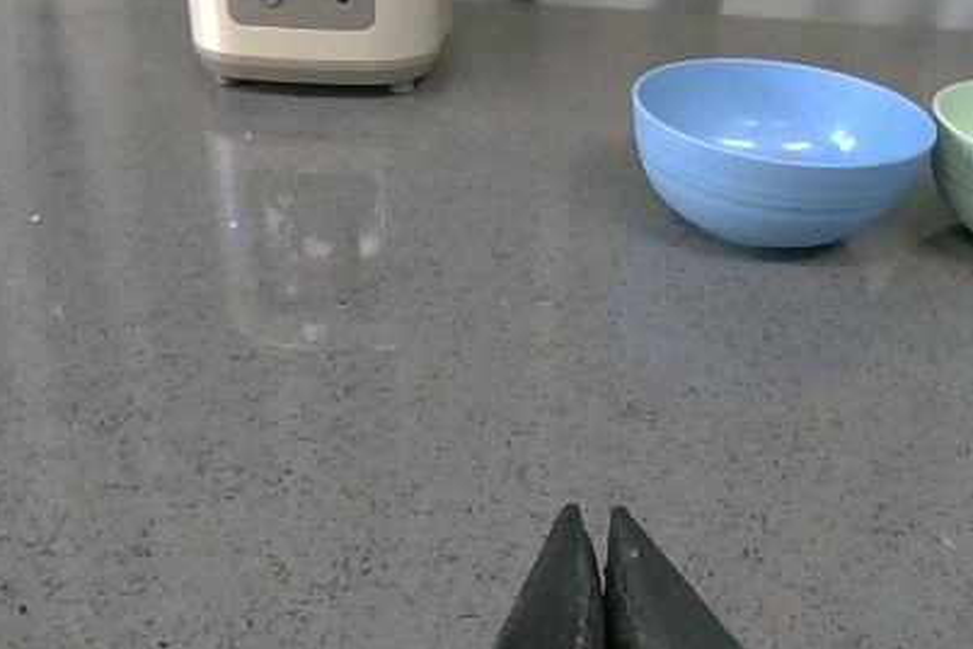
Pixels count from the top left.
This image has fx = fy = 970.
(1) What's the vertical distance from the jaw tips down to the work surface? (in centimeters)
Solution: About 12.3cm.
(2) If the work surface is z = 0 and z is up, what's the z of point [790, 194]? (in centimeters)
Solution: About 4.3cm.
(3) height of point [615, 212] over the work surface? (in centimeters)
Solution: About 0.0cm.
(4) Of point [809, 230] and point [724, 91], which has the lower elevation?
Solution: Point [809, 230].
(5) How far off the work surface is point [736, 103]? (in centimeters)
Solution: About 3.8cm.
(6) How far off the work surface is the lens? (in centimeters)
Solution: About 19.6cm.
